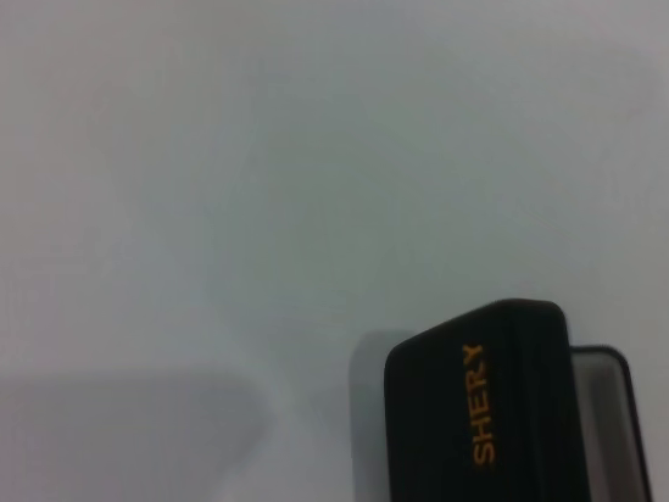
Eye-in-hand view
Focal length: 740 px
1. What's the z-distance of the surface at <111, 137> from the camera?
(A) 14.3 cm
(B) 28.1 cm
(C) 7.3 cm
(B) 28.1 cm
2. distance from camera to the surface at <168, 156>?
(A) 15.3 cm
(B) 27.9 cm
(B) 27.9 cm
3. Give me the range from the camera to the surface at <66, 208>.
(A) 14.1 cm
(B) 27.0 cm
(B) 27.0 cm
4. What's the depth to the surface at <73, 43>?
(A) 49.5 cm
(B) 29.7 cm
(B) 29.7 cm
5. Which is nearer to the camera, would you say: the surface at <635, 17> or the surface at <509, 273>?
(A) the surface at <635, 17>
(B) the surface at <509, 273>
(B) the surface at <509, 273>
